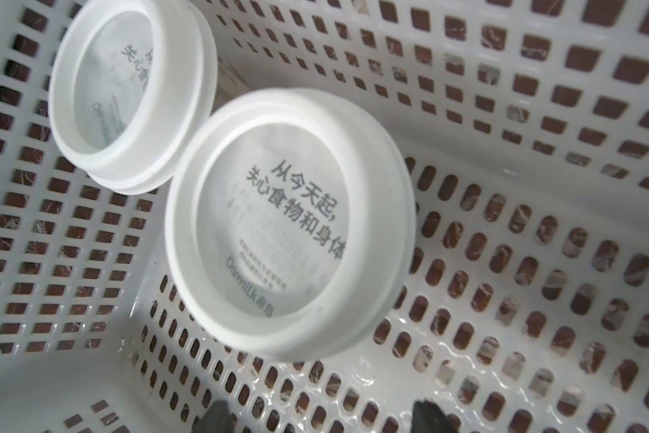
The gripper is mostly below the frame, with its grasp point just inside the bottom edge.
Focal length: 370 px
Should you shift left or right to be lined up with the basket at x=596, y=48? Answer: right
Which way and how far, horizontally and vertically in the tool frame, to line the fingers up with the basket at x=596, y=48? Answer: right 6.4 cm, up 8.0 cm
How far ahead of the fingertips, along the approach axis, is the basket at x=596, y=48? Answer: approximately 3.1 cm
